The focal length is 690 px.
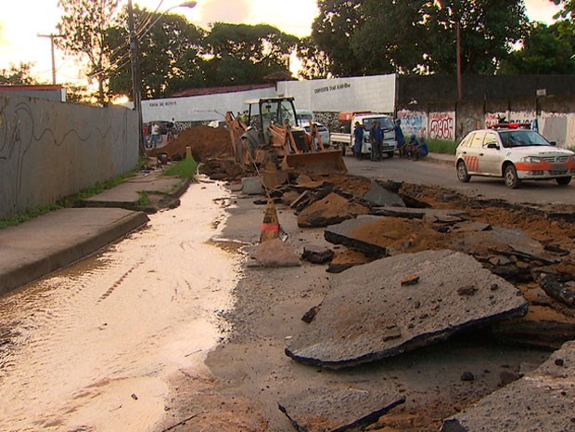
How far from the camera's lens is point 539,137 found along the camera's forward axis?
19062mm

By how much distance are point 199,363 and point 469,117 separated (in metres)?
31.7

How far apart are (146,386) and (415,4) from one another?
4773 cm

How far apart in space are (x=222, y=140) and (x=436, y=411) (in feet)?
116

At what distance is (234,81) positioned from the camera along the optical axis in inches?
3115

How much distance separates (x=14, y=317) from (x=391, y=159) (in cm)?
2722

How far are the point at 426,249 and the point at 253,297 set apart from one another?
213 cm

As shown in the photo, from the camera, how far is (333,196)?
1334 centimetres

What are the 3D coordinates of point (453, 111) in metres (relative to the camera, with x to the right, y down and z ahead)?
(8.79, -5.57, 36.53)

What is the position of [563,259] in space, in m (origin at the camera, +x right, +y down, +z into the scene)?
(2.96, 0.47, 7.37)

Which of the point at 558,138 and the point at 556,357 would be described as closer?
the point at 556,357

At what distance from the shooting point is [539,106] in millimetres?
28859

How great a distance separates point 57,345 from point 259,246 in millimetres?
3938

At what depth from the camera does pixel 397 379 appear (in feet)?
16.4

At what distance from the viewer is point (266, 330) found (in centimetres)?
652

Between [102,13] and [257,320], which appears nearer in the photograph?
[257,320]

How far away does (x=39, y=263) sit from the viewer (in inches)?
365

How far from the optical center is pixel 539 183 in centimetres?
1894

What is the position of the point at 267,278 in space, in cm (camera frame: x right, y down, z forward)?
(-25, 79, 872)

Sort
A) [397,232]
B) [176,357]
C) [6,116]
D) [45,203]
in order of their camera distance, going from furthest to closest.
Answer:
1. [45,203]
2. [6,116]
3. [397,232]
4. [176,357]

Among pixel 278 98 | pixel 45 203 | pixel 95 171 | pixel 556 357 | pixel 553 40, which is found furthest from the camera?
pixel 553 40

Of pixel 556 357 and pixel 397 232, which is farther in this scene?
pixel 397 232

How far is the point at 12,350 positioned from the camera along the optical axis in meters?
6.14
